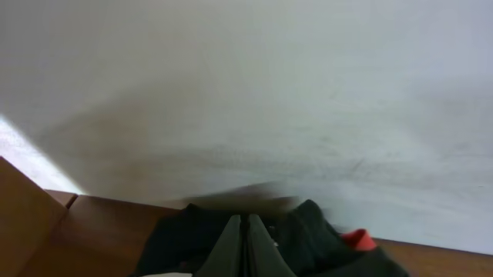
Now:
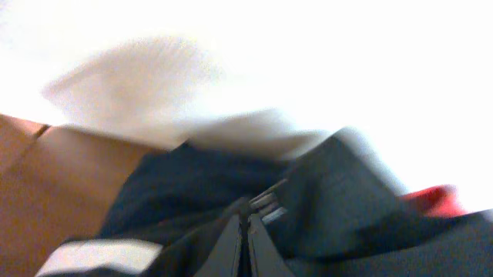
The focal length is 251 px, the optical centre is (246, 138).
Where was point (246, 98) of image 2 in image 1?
[230, 175]
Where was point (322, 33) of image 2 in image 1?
[269, 144]
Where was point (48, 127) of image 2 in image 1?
[76, 196]
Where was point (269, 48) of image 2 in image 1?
[240, 150]
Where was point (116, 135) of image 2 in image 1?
[133, 200]
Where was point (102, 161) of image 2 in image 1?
[123, 222]
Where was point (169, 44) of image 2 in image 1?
[177, 147]
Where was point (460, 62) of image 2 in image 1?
[347, 157]
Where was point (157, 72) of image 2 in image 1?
[169, 162]
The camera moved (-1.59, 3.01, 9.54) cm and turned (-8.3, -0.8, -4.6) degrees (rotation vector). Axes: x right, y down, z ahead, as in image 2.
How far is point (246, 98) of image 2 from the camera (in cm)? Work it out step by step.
Match in image 1: (230, 175)
Lens distortion: small
With the camera's turn undone = (230, 175) rotated by (8.3, 0.8, 4.6) degrees = (232, 137)
Shift in y = 137 − 98 = 39 px
Pixels from centre = 137 − 138 = -1 px
Depth = (focal length × move down − pixels from centre × move ahead) ÷ shift = (251 × 3.01 − (-1) × 9.54) ÷ 39 = (755.51 − (-9.54)) ÷ 39 = 765.05 ÷ 39 = 19.6 cm
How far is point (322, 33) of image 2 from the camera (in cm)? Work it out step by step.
Match in image 1: (269, 144)
Lens distortion: small
With the camera's turn undone = (269, 144) rotated by (8.3, 0.8, 4.6) degrees = (274, 110)
Shift in y = 110 − 33 = 77 px
Pixels from centre = 110 − 138 = -28 px
Depth = (focal length × move down − pixels from centre × move ahead) ÷ shift = (251 × 3.01 − (-28) × 9.54) ÷ 77 = (755.51 − (-267.12)) ÷ 77 = 1022.63 ÷ 77 = 13.3 cm
